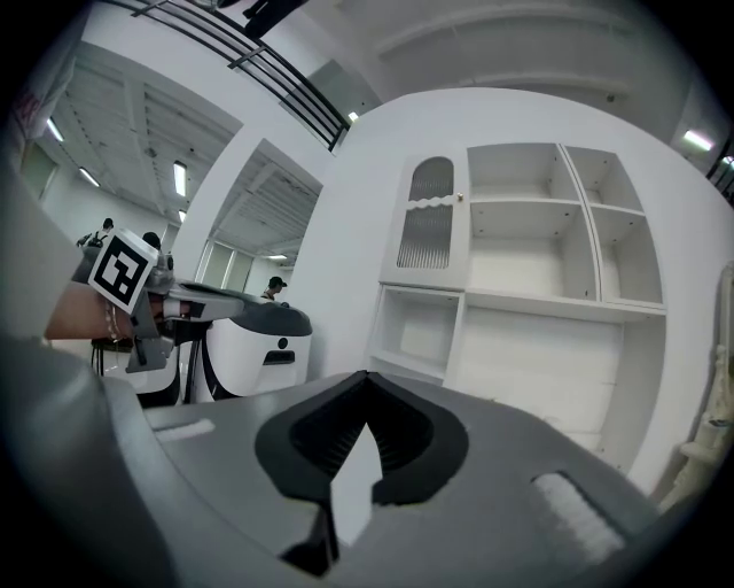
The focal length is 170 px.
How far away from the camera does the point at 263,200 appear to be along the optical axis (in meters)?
2.337

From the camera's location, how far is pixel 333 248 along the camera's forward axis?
3.979 feet

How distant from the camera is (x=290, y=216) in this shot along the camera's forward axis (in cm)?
272.3

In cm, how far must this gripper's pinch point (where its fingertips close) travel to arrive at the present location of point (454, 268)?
46.8

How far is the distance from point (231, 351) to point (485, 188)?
4.423 ft

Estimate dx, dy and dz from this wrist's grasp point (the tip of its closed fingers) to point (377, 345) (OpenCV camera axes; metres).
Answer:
(0.045, 0.143, 0.501)

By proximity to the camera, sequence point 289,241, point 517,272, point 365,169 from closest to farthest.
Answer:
point 517,272
point 365,169
point 289,241

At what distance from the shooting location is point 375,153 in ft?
4.120

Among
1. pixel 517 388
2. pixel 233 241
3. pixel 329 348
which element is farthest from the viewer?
pixel 233 241

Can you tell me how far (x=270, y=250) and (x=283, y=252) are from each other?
614 mm

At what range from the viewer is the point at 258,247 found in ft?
15.542

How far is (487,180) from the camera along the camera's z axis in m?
0.656

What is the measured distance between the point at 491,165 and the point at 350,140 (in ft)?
5.602

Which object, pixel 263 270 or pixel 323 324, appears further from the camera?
pixel 263 270

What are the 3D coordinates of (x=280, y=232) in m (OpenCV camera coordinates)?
(-1.891, -1.264, 3.451)

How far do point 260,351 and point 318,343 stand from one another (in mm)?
464

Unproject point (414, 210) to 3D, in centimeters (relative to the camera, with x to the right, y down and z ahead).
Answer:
(17.6, -29.8, 60.4)

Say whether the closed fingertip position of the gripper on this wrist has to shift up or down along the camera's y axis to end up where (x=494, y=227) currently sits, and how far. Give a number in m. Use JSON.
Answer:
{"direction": "up", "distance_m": 0.300}

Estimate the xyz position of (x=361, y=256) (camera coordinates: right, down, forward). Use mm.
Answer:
(-34, -205, 1034)

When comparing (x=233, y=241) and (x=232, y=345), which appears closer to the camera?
(x=232, y=345)

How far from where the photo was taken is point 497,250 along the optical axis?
2.033 ft

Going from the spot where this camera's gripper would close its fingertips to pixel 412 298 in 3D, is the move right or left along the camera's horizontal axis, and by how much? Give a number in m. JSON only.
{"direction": "right", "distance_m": 0.183}

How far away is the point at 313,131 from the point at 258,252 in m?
4.491

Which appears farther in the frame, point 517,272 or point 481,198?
point 481,198

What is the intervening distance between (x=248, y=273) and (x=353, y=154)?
18.607 feet

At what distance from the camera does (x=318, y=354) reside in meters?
1.049

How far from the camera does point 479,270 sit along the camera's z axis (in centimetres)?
64.7
